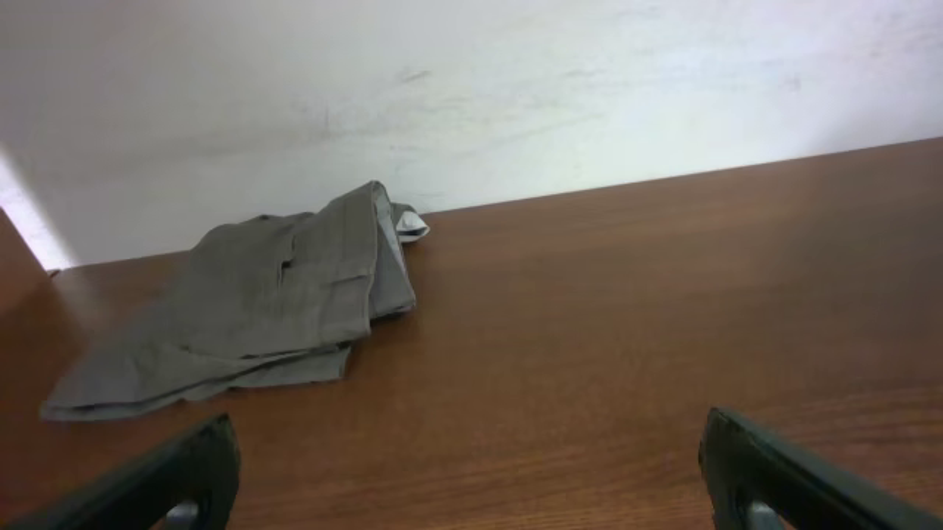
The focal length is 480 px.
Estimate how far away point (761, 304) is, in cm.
37.8
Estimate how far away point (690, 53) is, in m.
0.55
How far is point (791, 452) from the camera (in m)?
0.07
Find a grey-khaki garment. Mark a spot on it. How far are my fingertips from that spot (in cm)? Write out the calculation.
Where the fingertips would meet: pixel (468, 435), depth ≈ 9.5 cm
Grey-khaki garment: pixel (286, 281), depth ≈ 43.7 cm
Ahead = object depth - fingertip depth = 43.7 - 9.5 = 34.2 cm
Right of the fingertips ≈ -17.0 cm
Down from the fingertips ≈ -1.9 cm
Total distance = sqrt(ahead^2 + right^2 + down^2) = sqrt(34.2^2 + (-17.0)^2 + (-1.9)^2) = 38.2 cm
